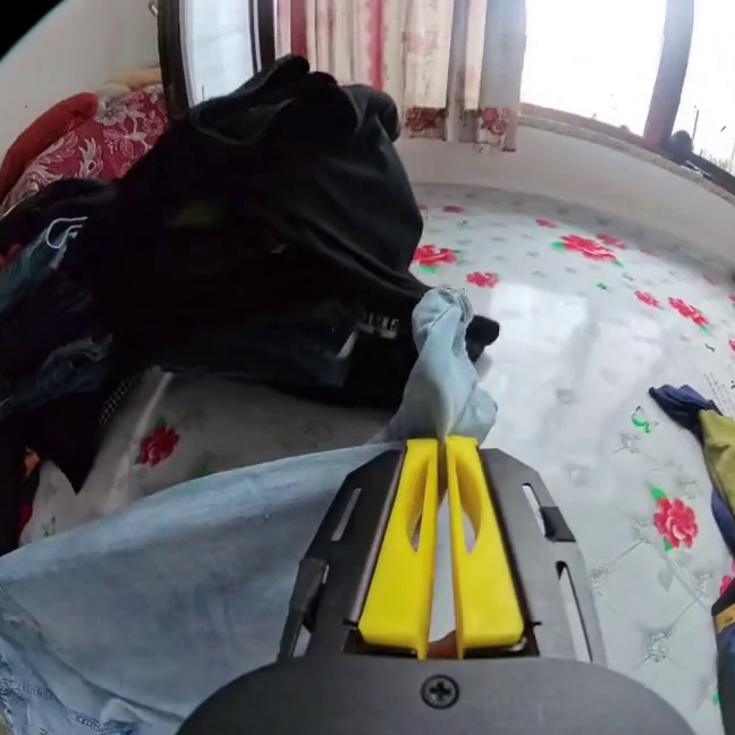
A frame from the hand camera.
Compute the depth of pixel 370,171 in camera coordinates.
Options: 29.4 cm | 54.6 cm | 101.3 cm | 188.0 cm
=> 29.4 cm
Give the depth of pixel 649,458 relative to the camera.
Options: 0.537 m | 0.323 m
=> 0.323 m
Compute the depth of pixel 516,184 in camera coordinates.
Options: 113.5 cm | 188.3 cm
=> 113.5 cm
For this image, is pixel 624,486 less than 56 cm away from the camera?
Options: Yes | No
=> Yes
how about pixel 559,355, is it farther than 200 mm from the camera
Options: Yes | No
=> Yes
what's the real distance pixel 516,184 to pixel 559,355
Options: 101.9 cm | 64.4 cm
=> 101.9 cm
